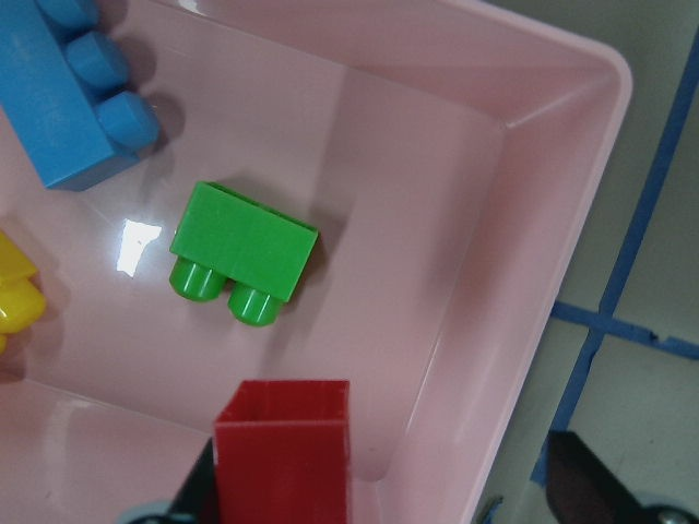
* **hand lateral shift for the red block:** Left 0.03 m.
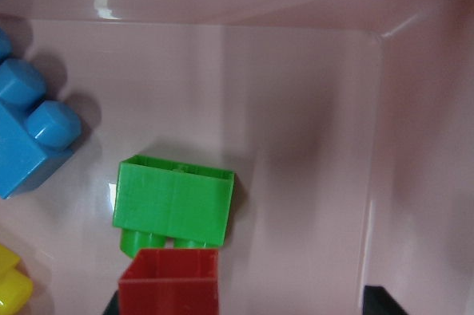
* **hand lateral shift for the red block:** Left 0.03 m.
